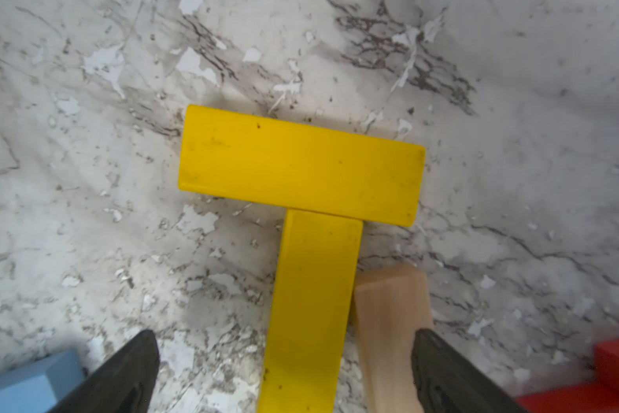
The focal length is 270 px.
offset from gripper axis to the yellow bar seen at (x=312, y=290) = Right 1.3 centimetres / up 1.2 centimetres
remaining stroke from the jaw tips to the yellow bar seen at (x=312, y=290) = 1.4 centimetres
